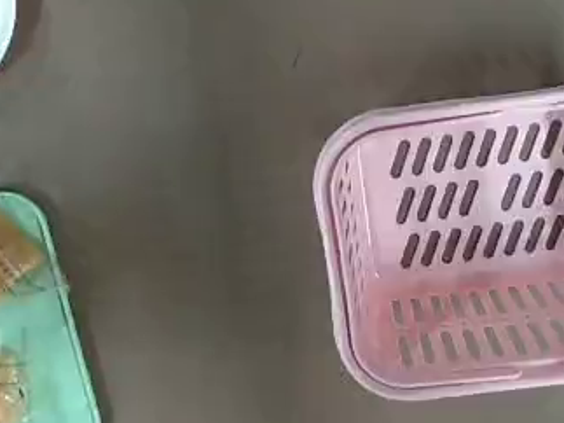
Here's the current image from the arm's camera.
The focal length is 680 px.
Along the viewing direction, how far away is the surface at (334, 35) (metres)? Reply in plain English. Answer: The camera is separated from the surface at (334, 35) by 0.552 m.
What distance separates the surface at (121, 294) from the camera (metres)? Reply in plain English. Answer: In camera coordinates, the surface at (121, 294) has a depth of 0.630 m.
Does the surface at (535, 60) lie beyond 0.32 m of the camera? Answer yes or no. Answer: yes
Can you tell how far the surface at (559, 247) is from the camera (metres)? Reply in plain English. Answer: The surface at (559, 247) lies at roughly 0.577 m from the camera.
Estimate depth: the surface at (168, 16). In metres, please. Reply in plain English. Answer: The z-distance from the camera to the surface at (168, 16) is 0.561 m.
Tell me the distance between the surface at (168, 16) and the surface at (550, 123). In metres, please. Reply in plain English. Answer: The real-world distance between the surface at (168, 16) and the surface at (550, 123) is approximately 0.328 m.
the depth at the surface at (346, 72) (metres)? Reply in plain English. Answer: In this image, the depth of the surface at (346, 72) is roughly 0.559 m.
